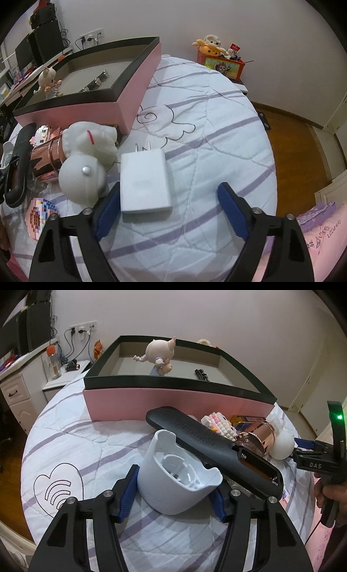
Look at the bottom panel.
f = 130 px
Depth to the pink box @ (173,402), please.
14.9 cm

Range to the round worktop @ (71,442)?
12.0 cm

i need the depth for the surface at (204,322)
83.5 cm

Compute the depth of the surface at (170,432) in camera coordinates.
9.8 cm

From this vantage point, how far off is the surface at (188,540)?
8.4 cm

Say how far the surface at (164,422) is from the pink box @ (173,402).
4.2 cm

Work out how far the surface at (118,482) is from the round worktop @ (71,442).
8.4 cm

